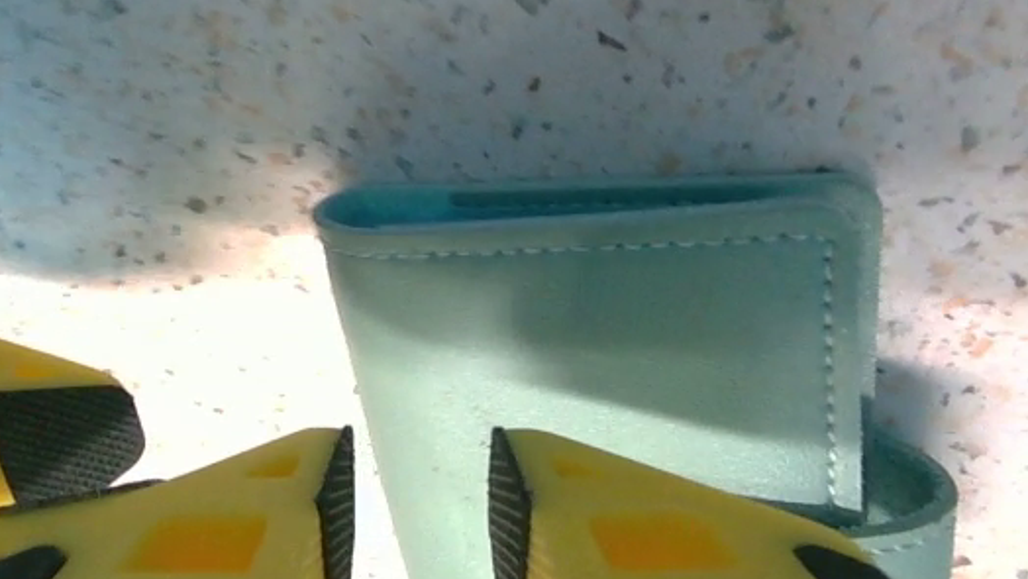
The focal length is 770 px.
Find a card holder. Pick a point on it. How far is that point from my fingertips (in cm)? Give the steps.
Where the fingertips would meet: at (422, 466), depth ≈ 9.3 cm
Card holder: at (675, 324), depth ≈ 10.1 cm
Ahead = object depth - fingertip depth = 10.1 - 9.3 = 0.8 cm
Right of the fingertips ≈ 3.3 cm
Down from the fingertips ≈ -1.6 cm
Straight-line distance = √(ahead² + right² + down²) = √(0.8² + 3.3² + (-1.6)²) = 3.8 cm
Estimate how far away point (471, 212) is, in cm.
12.1
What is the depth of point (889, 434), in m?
0.11
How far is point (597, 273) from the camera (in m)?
0.10
